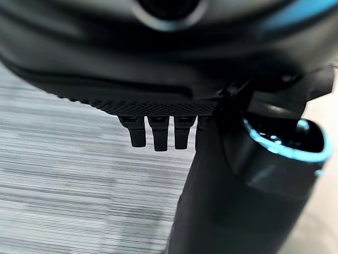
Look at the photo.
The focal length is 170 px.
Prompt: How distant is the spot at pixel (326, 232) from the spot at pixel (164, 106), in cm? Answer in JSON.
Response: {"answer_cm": 27.0}

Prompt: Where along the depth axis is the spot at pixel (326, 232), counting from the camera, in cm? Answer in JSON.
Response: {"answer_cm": 19.5}

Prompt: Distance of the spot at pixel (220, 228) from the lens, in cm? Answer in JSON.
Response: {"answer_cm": 6.5}

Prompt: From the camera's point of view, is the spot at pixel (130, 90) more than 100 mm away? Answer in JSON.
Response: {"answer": false}

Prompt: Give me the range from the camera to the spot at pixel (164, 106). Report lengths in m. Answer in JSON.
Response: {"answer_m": 0.074}

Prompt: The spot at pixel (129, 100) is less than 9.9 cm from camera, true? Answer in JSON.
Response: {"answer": true}

